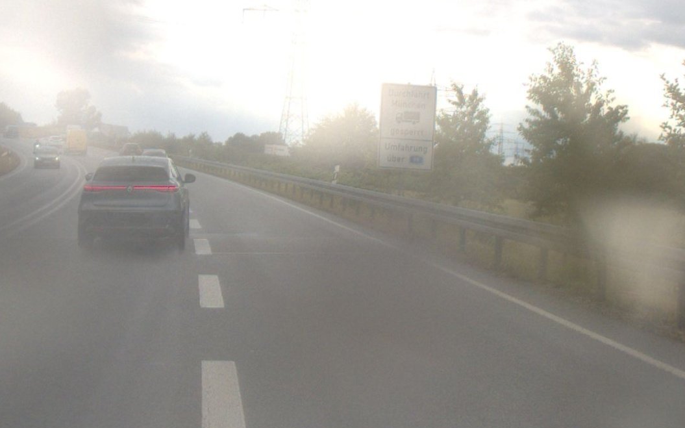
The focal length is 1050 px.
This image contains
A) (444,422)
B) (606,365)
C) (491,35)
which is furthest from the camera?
(491,35)

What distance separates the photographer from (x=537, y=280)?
46.4ft

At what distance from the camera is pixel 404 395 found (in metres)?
7.00

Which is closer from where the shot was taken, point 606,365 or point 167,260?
point 606,365

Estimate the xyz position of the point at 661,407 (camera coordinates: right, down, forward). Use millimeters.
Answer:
(2005, 1156, 6822)

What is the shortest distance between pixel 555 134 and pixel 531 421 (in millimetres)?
22929

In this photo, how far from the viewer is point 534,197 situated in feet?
95.1

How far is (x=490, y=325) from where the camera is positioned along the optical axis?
404 inches

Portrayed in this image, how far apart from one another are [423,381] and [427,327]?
2.65 meters

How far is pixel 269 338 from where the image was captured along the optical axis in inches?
360

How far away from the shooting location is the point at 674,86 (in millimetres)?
19219

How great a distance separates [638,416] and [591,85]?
76.1ft

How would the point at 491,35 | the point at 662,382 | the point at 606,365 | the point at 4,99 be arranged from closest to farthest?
1. the point at 662,382
2. the point at 606,365
3. the point at 491,35
4. the point at 4,99

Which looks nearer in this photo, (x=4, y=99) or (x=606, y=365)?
(x=606, y=365)

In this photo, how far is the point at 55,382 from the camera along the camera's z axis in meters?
7.14

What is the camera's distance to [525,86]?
96.2 ft

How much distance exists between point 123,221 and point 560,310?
746 centimetres

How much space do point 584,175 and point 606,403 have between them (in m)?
21.4

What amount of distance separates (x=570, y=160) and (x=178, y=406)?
23.4m

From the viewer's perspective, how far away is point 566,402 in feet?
22.8

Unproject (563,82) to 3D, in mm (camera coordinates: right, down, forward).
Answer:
(6081, -3449, 29157)

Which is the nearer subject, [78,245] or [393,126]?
[78,245]

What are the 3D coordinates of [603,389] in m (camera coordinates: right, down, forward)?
(1.79, 1.14, 7.39)
